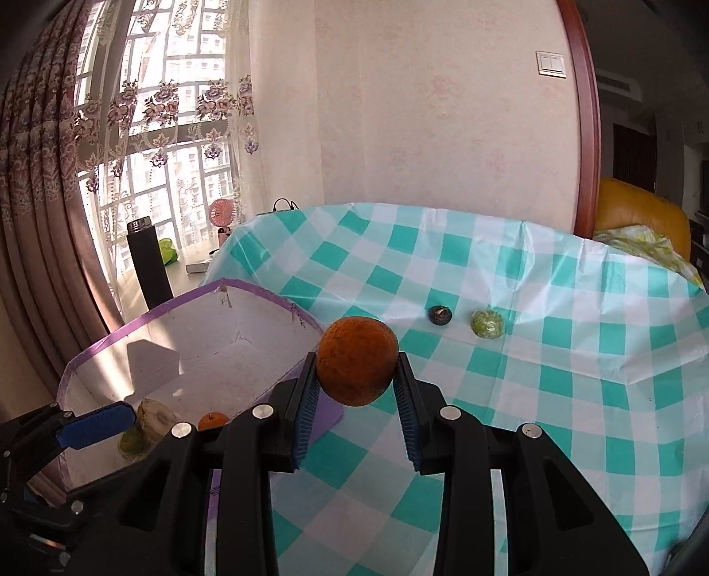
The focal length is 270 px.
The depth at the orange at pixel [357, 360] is 4.0 inches.
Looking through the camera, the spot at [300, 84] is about 28.6 inches away.
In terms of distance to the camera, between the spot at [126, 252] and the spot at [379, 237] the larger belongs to the spot at [126, 252].
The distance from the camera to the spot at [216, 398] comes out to 12.8 inches.
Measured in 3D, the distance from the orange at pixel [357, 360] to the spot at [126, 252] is 43.7 inches.
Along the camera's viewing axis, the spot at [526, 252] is 16.9 inches out.
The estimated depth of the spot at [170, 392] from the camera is 12.9 inches.
